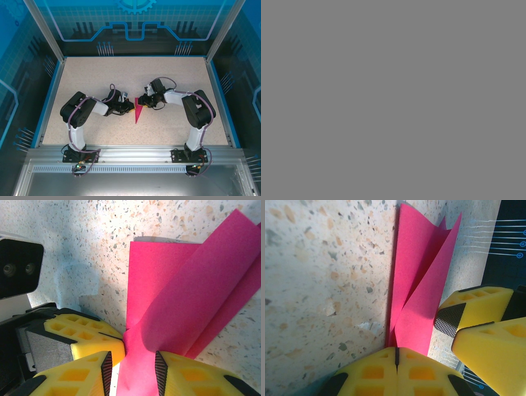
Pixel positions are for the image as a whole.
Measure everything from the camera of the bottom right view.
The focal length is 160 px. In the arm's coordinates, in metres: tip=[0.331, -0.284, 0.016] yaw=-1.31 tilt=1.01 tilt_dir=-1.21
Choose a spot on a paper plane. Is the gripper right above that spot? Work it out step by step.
Paper plane: at (420, 294)
Where the gripper would land: (387, 351)
Gap right in the image ≈ 0.029 m
Gap up in the image ≈ 0.028 m
Image right, in the arm's axes = (cos(yaw), sin(yaw)) = (cos(-1.31), sin(-1.31)) = (0.258, -0.966)
Image up, in the arm's axes = (-sin(yaw), cos(yaw)) = (0.966, 0.258)
Move = gap right · image right + gap up · image up = 0.029 · (0.258, -0.966) + 0.028 · (0.966, 0.258) = (0.035, -0.021) m
Target = tip + move = (0.331, -0.284) + (0.035, -0.021) = (0.366, -0.305) m
Length of the move = √(0.035² + (-0.021)²) = 0.041 m
Lined up (within 0.02 m)? 0.041 ≥ 0.02, so no
